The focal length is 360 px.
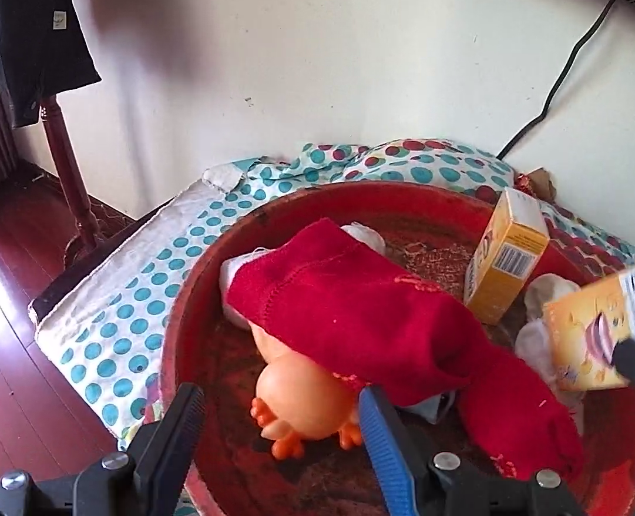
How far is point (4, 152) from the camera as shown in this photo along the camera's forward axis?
151.5 centimetres

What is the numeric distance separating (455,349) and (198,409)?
0.322 feet

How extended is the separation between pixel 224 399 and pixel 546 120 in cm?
48.2

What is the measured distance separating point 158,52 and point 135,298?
1.924 feet

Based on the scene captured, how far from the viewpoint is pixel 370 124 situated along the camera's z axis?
1.753 ft

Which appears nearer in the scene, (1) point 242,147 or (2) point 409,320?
(2) point 409,320

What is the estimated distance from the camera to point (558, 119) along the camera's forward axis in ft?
1.205

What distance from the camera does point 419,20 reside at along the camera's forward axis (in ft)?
1.308

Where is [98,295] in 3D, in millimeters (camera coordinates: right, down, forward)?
(-295, 45, 421)

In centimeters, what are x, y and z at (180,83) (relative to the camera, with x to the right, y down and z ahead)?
(-28.9, -39.2, 68.7)

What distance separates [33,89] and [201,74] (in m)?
0.337

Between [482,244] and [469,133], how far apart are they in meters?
0.277

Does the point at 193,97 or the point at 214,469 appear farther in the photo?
the point at 193,97

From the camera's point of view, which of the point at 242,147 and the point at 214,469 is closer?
the point at 214,469

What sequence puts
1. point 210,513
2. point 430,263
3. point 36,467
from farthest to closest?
point 36,467
point 430,263
point 210,513

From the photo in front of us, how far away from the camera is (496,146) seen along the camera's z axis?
441 millimetres

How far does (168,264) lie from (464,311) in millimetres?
435

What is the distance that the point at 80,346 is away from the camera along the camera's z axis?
358 mm

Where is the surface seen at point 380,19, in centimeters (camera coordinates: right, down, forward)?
(9.7, -33.9, 42.5)

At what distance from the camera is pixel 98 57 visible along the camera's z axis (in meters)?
0.770

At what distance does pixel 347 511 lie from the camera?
0.144m

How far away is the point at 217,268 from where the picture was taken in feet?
0.719

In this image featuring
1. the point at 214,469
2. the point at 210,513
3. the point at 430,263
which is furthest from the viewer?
the point at 430,263
